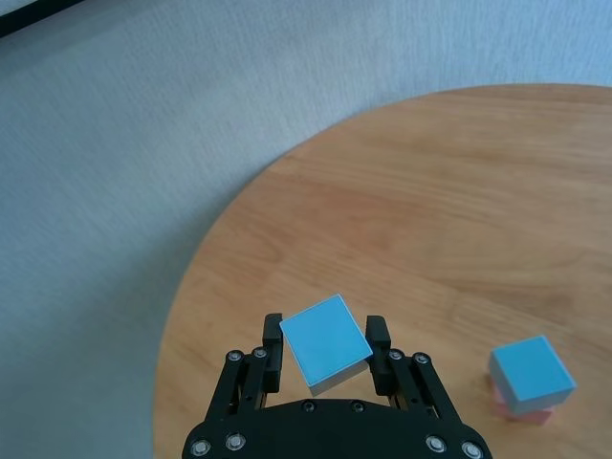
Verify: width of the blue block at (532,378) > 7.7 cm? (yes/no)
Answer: No
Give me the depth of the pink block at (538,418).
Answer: About 22.8 cm
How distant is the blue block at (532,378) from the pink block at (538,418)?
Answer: About 4.8 cm
